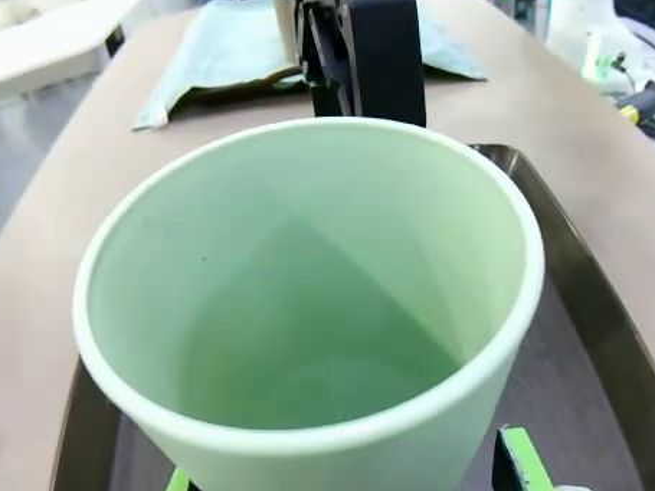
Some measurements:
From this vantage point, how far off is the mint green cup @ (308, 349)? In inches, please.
5.9 inches
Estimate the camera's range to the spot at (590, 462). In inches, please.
8.1 inches
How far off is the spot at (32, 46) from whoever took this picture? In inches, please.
43.5 inches
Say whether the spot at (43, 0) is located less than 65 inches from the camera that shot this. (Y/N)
N
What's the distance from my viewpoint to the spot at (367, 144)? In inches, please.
4.7 inches
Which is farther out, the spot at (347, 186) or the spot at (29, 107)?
the spot at (29, 107)
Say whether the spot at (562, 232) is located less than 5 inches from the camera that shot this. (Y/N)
N
